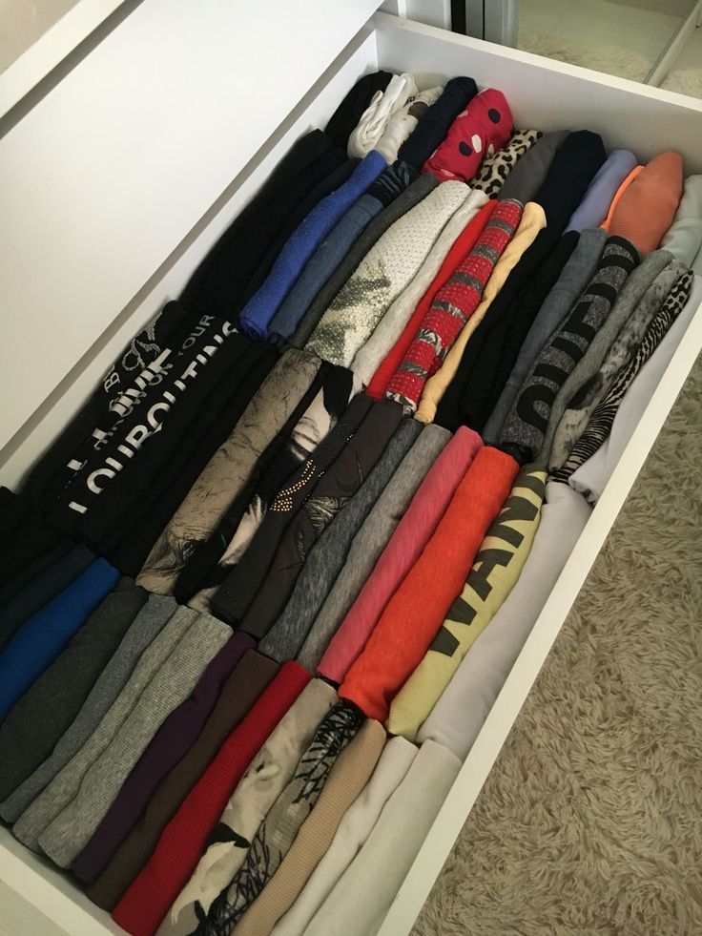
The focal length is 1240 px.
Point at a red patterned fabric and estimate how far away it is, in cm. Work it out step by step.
Position in the image: (452, 306)
Edges: (397, 400), (517, 201)
Span in the image = √((517 − 397)² + (400 − 201)²) = 232 px
Real span ≈ 20.9 cm
Depth = focal length × real span / span in the image = 1240 × 20.9 / 232 = 111.7 cm
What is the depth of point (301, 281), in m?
1.15
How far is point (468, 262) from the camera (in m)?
1.14
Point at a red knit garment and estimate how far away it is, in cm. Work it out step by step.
Position in the image: (430, 587)
Edges: (361, 709), (505, 453)
Span in the image = √((505 − 361)² + (709 − 453)²) = 294 px
Real span ≈ 23.4 cm
Depth = focal length × real span / span in the image = 1240 × 23.4 / 294 = 98.7 cm
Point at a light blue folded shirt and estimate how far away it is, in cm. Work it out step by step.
Position in the image: (602, 191)
Edges: (576, 230), (629, 151)
Span in the image = √((629 − 576)² + (230 − 151)²) = 95 px
Real span ≈ 9.2 cm
Depth = focal length × real span / span in the image = 1240 × 9.2 / 95 = 120.1 cm
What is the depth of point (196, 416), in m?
1.09
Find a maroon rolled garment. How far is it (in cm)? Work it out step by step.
Position in the image: (159, 759)
Edges: (81, 880), (245, 634)
Span in the image = √((245 − 81)² + (880 − 634)²) = 296 px
Real span ≈ 22.7 cm
Depth = focal length × real span / span in the image = 1240 × 22.7 / 296 = 95.1 cm
